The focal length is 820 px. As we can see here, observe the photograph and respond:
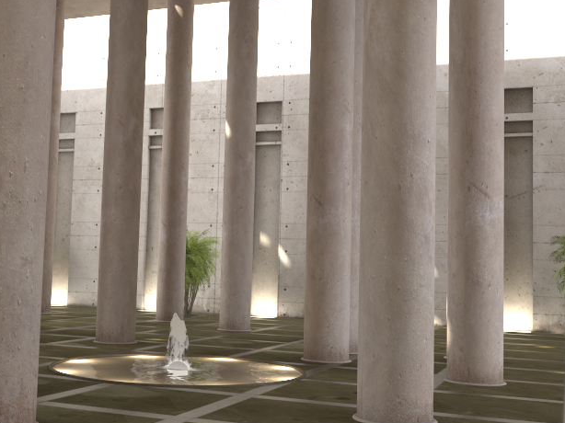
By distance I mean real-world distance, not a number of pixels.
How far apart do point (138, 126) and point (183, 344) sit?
5.71 metres

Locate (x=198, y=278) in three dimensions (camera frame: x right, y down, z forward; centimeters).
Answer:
(-272, 215, 2619)

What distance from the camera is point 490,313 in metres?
12.1

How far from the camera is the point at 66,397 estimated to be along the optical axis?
9336 millimetres

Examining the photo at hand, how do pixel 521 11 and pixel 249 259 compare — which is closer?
pixel 249 259

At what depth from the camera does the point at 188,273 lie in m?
26.7

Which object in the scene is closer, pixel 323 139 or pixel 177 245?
pixel 323 139

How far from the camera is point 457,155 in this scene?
12.4 metres

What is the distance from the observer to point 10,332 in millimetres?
7255

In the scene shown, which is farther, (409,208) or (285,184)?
(285,184)

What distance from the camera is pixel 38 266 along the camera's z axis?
24.7ft

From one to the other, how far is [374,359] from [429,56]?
129 inches

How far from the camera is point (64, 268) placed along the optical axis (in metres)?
30.5

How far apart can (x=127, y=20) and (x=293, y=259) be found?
12752 mm

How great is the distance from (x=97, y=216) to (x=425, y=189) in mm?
22866

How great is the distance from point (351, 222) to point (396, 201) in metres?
6.02

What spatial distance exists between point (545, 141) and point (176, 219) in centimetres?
1131

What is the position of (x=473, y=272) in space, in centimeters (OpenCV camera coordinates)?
(277, 89, 1217)

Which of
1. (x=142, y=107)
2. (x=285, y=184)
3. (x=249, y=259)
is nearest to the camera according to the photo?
(x=142, y=107)

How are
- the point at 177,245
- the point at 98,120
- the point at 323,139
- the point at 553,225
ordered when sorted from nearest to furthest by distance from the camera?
the point at 323,139
the point at 177,245
the point at 553,225
the point at 98,120

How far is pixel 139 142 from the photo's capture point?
54.3 feet

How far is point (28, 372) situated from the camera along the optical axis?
741 cm

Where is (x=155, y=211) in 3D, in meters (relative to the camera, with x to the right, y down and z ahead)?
(-4.64, -0.02, 29.46)
